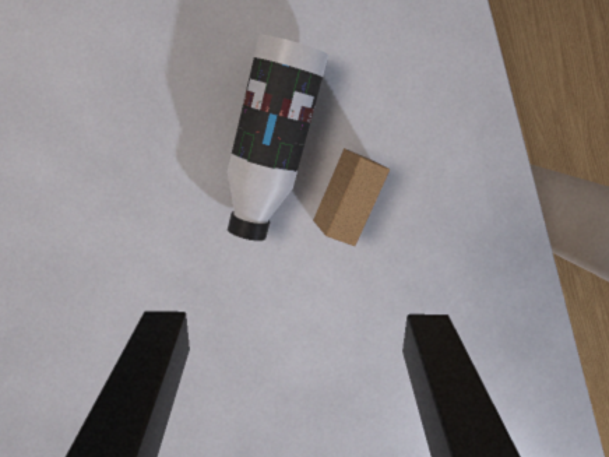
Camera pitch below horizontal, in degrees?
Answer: 69 deg
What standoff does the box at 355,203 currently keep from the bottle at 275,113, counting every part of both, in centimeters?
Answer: 3.4 centimetres
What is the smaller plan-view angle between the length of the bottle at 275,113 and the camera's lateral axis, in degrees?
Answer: 74 deg
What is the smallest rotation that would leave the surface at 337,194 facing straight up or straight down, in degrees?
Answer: 89 deg
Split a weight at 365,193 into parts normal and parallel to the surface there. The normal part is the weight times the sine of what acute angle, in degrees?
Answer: 90 deg
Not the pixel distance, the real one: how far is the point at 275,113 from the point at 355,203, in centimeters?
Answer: 8.9 centimetres
